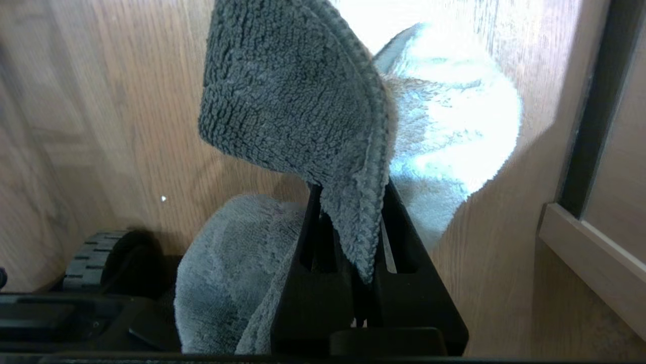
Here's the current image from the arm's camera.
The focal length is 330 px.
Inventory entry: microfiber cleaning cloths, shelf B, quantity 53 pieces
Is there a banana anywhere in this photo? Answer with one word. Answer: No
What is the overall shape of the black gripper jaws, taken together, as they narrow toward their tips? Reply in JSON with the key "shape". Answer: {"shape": "tapered"}
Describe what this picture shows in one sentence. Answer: A black gripper holds a gray cloth above a wood-grain surface, with more cloth lying below it and part of a black wheel at the lower left.
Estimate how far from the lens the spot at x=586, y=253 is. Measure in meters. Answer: 0.433 m.
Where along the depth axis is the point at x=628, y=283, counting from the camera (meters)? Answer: 0.376 m.
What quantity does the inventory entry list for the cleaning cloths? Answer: 53 pieces
